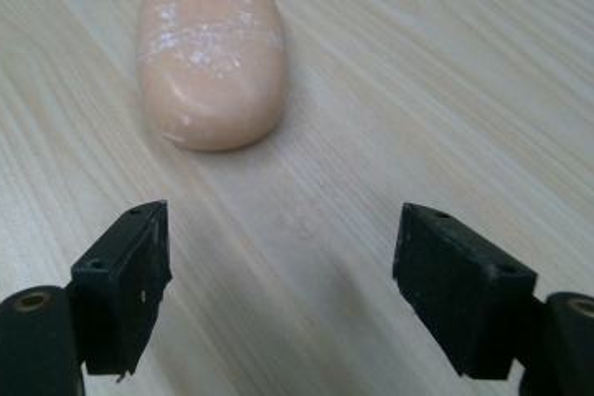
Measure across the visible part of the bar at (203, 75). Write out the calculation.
Physical span ≈ 5.5 cm
Edge pixels: (139, 75), (287, 75)
Apparent span = 287 - 139 = 148 px
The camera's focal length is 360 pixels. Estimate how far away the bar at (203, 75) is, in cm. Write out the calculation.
Depth = focal length · physical span / apparent span = 360 · 5.5 / 148 = 13.4 cm
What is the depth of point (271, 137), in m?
0.15
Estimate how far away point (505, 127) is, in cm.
15.1
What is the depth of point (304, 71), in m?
0.16
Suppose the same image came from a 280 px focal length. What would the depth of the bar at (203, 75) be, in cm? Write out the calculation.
Depth = focal length · physical span / apparent span = 280 · 5.5 / 148 = 10.4 cm
